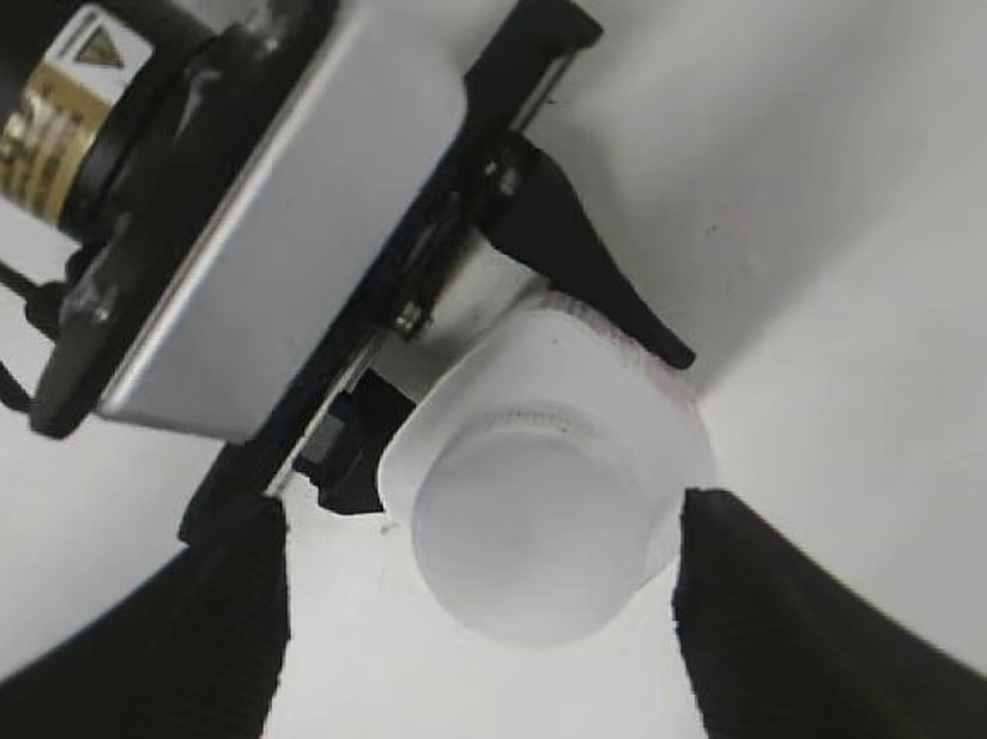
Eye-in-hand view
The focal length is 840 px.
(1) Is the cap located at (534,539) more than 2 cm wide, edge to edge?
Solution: Yes
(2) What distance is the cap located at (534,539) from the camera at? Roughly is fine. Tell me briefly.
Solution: The range from the camera to the cap located at (534,539) is 0.13 m.
